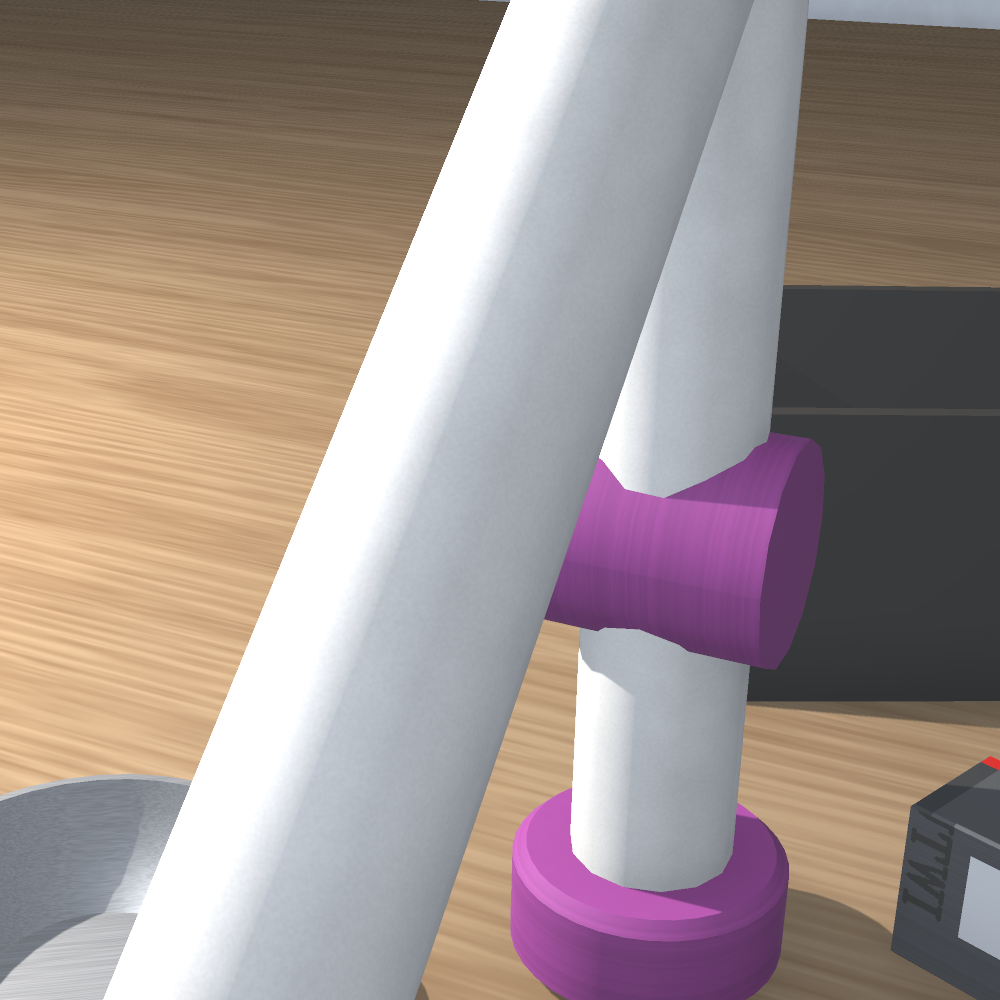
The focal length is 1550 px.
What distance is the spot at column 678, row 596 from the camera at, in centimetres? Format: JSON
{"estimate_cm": 39.5}

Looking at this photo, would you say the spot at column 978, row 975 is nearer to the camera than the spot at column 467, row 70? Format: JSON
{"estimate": true}

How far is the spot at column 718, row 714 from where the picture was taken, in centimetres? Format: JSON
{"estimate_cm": 42.3}

